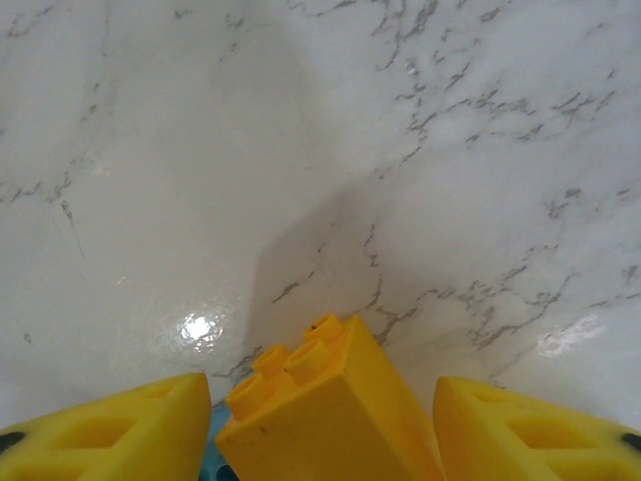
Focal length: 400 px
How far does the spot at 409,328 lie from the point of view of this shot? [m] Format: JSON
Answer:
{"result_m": 0.100}
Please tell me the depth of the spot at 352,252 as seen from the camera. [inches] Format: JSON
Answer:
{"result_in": 3.9}
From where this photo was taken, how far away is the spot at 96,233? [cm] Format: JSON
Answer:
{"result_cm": 11.2}
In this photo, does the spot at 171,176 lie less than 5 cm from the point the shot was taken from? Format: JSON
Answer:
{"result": false}
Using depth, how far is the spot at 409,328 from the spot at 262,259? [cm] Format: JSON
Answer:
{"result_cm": 4.2}
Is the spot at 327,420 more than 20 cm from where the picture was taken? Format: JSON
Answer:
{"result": false}
